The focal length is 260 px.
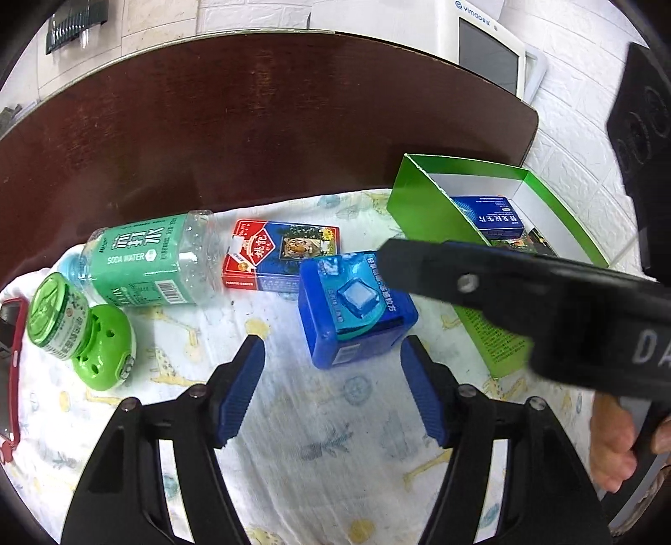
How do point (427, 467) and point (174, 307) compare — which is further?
point (174, 307)

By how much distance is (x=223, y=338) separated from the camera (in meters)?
0.161

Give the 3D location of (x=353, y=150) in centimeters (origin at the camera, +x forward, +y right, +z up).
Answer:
(21.1, 1.5, 11.1)

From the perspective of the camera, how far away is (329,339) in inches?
4.72

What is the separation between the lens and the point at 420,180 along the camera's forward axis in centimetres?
20.8

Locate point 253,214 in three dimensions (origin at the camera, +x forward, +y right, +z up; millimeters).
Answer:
(209, -72, 51)

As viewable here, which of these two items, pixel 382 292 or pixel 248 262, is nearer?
pixel 382 292

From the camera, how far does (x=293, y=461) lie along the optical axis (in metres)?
0.121

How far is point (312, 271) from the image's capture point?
14.0 centimetres

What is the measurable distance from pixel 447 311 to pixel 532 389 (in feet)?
0.382

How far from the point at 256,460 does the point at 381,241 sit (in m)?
0.209

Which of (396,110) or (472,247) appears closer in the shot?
(472,247)

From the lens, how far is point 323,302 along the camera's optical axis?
12.9 centimetres

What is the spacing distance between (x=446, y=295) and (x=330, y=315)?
6.5 cm

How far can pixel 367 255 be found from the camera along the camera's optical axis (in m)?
0.153

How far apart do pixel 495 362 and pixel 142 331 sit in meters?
0.274

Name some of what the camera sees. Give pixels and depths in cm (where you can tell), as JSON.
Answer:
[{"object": "green soda bottle", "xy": [146, 259], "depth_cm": 12.6}, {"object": "red-cased phone", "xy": [11, 356]}, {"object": "blue plastic box", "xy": [354, 308], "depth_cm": 12.9}, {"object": "dark wooden table", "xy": [251, 125], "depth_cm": 15.7}, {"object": "white monitor", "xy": [482, 45]}, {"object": "small green jar", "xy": [84, 335]}]

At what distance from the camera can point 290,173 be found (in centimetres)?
20.5
